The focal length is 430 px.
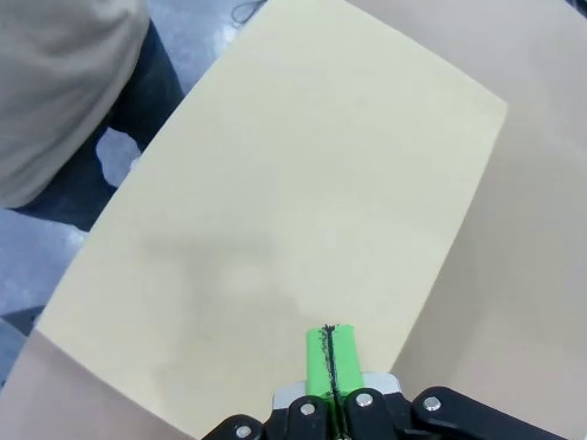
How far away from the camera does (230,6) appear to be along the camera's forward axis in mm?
1466

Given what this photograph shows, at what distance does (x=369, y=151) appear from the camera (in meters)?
0.295

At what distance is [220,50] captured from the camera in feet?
4.667

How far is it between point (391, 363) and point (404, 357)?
13.4 centimetres

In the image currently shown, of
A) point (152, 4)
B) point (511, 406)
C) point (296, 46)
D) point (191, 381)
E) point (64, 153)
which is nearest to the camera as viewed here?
point (191, 381)

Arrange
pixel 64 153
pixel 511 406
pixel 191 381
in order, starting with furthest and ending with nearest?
1. pixel 64 153
2. pixel 511 406
3. pixel 191 381

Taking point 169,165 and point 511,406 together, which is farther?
point 511,406

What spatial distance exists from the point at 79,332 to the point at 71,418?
16.5 cm

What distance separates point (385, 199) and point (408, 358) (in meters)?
0.185

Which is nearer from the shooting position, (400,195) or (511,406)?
(400,195)

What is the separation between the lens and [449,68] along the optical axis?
32.1 centimetres

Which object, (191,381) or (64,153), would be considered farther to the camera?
(64,153)

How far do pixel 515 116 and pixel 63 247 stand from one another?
129.8 centimetres

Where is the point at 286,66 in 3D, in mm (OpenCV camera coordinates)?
(-5, -112, 300)

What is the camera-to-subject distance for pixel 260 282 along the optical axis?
267mm

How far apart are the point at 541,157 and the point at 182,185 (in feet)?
1.369

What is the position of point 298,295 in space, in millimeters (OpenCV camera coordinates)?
(3, 47, 268)

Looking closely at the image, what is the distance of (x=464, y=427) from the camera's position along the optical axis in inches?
3.29

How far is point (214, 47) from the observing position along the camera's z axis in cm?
142.1

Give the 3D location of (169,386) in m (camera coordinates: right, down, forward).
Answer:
(-0.077, 0.103, 0.245)

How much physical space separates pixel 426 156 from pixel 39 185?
18.51 inches

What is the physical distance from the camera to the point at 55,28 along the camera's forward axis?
0.339 metres

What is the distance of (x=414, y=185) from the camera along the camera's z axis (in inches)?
11.62
